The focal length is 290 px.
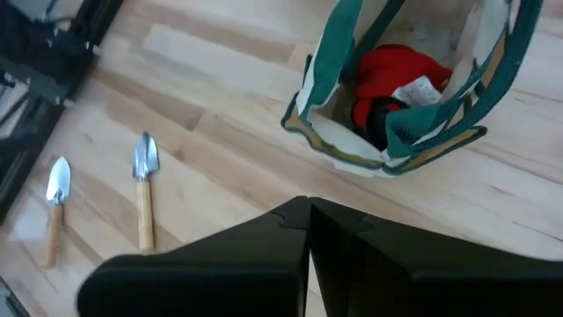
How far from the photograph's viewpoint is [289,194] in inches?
13.06

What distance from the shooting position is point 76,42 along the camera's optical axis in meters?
0.504

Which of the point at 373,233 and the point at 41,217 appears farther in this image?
the point at 41,217

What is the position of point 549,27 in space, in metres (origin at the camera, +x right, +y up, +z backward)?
(0.260, 0.129, -0.276)

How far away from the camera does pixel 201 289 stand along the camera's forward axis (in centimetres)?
3.8

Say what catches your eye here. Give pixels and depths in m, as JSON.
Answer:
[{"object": "red-and-black glove", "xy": [387, 84], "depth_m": 0.238}]

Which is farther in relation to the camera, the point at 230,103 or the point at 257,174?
the point at 230,103

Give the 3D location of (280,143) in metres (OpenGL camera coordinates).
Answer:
(-0.002, 0.022, -0.350)

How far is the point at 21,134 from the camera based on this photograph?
497 millimetres

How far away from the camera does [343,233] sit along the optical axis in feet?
0.231

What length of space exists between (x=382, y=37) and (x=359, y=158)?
0.685 ft

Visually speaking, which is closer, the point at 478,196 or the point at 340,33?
the point at 340,33

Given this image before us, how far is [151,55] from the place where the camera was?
466 mm

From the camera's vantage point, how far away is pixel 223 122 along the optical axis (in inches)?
15.20

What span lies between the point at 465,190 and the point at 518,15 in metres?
0.164

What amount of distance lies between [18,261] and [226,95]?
1.475 ft

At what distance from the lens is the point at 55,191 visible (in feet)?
1.564
